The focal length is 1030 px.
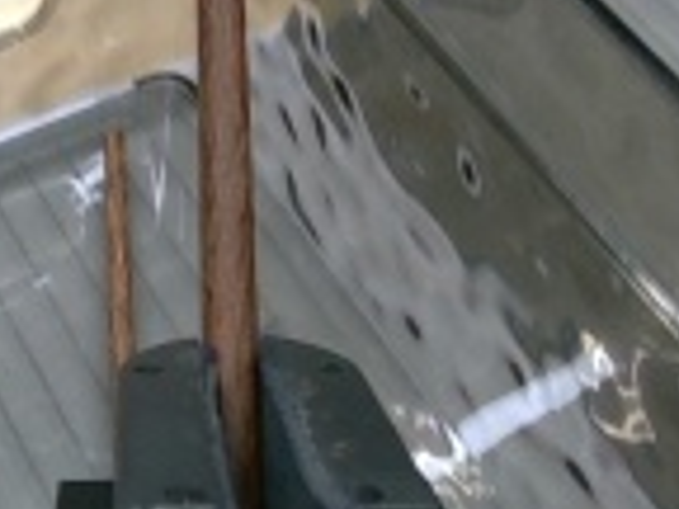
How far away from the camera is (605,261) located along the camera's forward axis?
158mm

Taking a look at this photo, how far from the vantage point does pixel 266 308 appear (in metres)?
0.23

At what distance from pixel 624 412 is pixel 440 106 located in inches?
2.25

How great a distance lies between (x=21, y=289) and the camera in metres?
0.22

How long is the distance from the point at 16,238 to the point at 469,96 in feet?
0.37

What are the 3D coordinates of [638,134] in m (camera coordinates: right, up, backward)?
(0.047, 0.019, -0.182)

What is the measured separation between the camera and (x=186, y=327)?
22.2 centimetres

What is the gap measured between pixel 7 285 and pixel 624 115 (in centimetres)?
12.9

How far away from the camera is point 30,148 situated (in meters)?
0.24

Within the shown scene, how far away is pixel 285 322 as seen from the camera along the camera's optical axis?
22.7 cm

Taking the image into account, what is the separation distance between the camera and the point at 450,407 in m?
0.21

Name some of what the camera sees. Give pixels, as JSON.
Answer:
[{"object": "chopstick", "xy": [228, 143]}]

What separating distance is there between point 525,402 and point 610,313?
34 mm

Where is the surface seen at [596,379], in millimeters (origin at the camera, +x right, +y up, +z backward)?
(39, -20, -170)

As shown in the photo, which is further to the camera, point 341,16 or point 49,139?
point 49,139

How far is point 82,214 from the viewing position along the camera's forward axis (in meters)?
0.23
